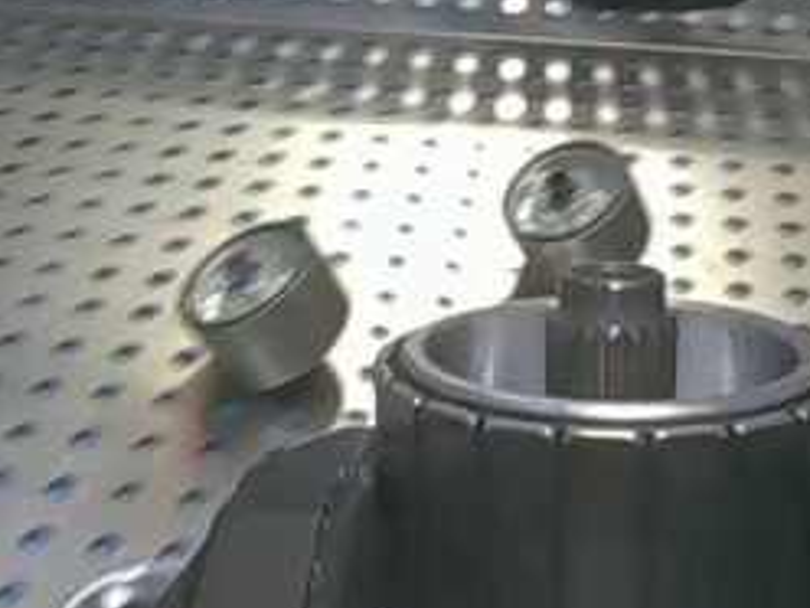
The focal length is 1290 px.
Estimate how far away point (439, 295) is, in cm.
32.4
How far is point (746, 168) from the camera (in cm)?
36.6
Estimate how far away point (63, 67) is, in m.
0.41
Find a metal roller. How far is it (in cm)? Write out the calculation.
Pixel: (266, 305)
Edge pixels: (224, 242), (307, 372)
Apparent span = sqrt((307 - 224)^2 + (372 - 242)^2) = 154 px
Actual span ≈ 3.6 cm
Depth = focal length * actual span / apparent span = 1290 * 3.6 / 154 = 30.2 cm
